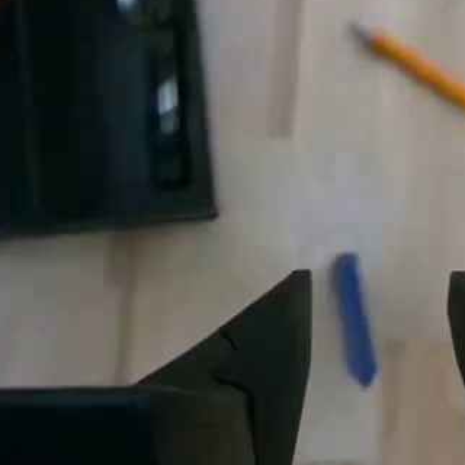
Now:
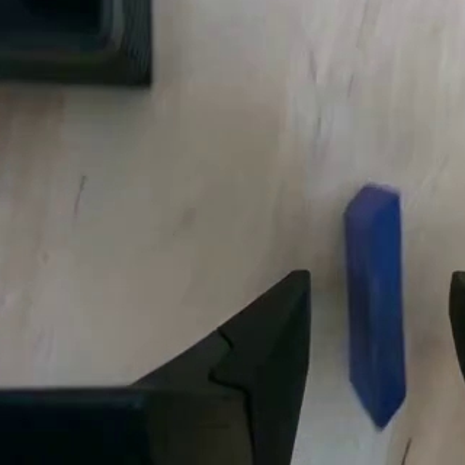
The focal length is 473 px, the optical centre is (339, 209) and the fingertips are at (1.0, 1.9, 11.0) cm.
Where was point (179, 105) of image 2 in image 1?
[234, 227]
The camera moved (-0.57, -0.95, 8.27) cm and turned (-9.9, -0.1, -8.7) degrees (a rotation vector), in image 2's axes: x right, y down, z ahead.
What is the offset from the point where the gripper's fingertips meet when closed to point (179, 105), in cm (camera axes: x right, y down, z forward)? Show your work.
In image 1: (234, 227)
Lens distortion: small
Corrected for the turn = (234, 227) rotated by (9.9, 0.1, 8.7) degrees = (238, 129)
Shift in x = 238 - 179 = 59 px
Pixels from centre = 238 - 339 = -101 px
Depth = (focal length * move right - pixels from centre * move ahead) / shift = (473 * (-0.57) - (-101) * 8.27) / 59 = (-269.61 - (-835.27)) / 59 = 565.66 / 59 = 9.6 cm
Right of the camera = (x - centre x) * depth / focal length = (179 - 339) * 9.6 / 473 = -3.2 cm
Down from the camera = (y - centre y) * depth / focal length = (105 - 209) * 9.6 / 473 = -2.1 cm
Offset = (right, down, depth) - fingertips = (-3.2, -2.1, 9.6) - (1.0, 1.9, 11.0) = (-4.2, -4.0, -1.4) cm
Between the fingers? no
